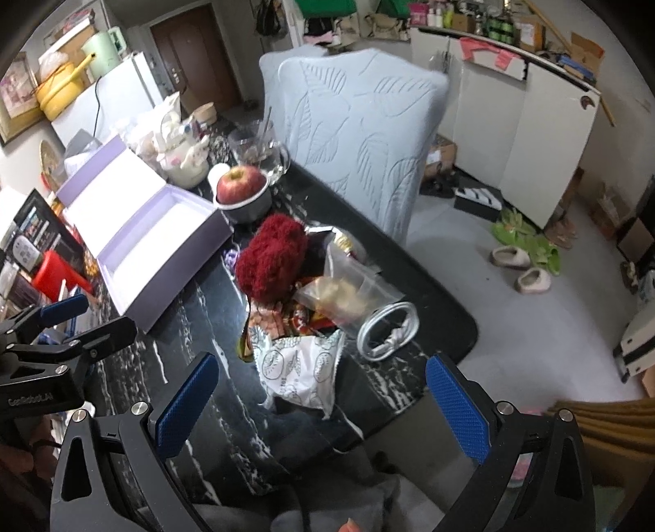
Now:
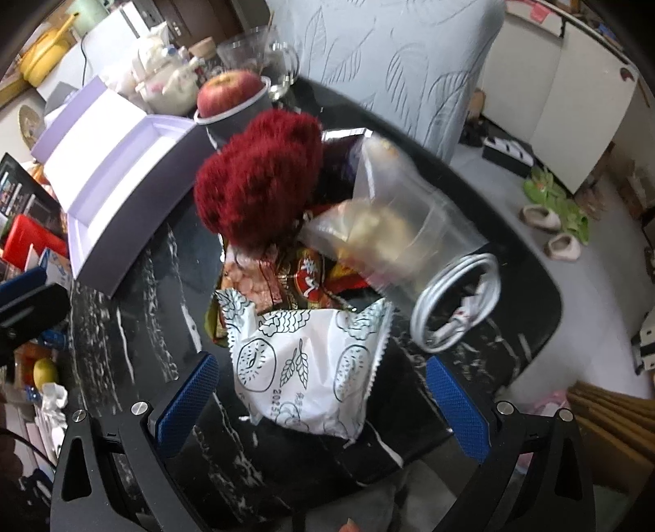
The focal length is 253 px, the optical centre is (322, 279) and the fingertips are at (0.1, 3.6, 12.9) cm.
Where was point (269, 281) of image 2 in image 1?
[277, 322]
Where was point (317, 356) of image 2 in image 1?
[305, 359]
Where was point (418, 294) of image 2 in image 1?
[359, 327]
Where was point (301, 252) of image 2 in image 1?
[295, 306]
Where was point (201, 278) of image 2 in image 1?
[226, 322]
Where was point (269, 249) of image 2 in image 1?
[277, 304]
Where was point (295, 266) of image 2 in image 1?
[292, 313]
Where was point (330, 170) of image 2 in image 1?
[311, 251]
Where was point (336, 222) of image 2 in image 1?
[314, 289]
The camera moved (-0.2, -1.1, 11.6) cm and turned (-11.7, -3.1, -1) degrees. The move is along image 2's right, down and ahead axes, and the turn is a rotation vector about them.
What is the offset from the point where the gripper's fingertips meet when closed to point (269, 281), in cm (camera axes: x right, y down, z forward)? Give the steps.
Same point in image 1: (277, 322)
Lens distortion: small
With the camera's turn undone = (277, 322) rotated by (11.7, 3.1, 1) degrees = (291, 269)
Parallax in x = 291 - 269 = 22 px
Pixels from centre = 291 - 322 = -31 px
Depth = (focal length * move right - pixels from centre * move ahead) / parallax = (253 * (-0.2) - (-31) * 11.6) / 22 = (-50.6 - (-359.6)) / 22 = 309 / 22 = 14.0 cm
Right of the camera = (x - centre x) * depth / focal length = (269 - 322) * 14.0 / 253 = -2.9 cm
Down from the camera = (y - centre y) * depth / focal length = (281 - 279) * 14.0 / 253 = 0.1 cm
Offset = (right, down, depth) - fingertips = (-2.9, 0.1, 14.0) - (0.1, 3.6, 12.9) = (-3.0, -3.5, 1.1) cm
Is that point where the fingertips would close? no
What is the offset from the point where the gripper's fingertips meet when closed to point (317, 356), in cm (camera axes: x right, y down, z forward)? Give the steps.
Same point in image 1: (305, 359)
Lens distortion: small
With the camera's turn undone = (305, 359) rotated by (11.7, 3.1, 1) degrees = (318, 305)
Parallax in y = 305 - 356 = -51 px
Pixels from centre = 305 - 279 = 26 px
Depth = (focal length * move down - pixels from centre * move ahead) / parallax = (253 * (-1.1) - 26 * 11.6) / (-51) = (-278.3 - 301.6) / (-51) = -579.9 / (-51) = 11.4 cm
Right of the camera = (x - centre x) * depth / focal length = (317 - 322) * 11.4 / 253 = -0.2 cm
Down from the camera = (y - centre y) * depth / focal length = (356 - 279) * 11.4 / 253 = 3.5 cm
Offset = (right, down, depth) - fingertips = (-0.2, 3.5, 11.4) - (0.1, 3.6, 12.9) = (-0.3, -0.1, -1.5) cm
Is that point where the fingertips would close? yes
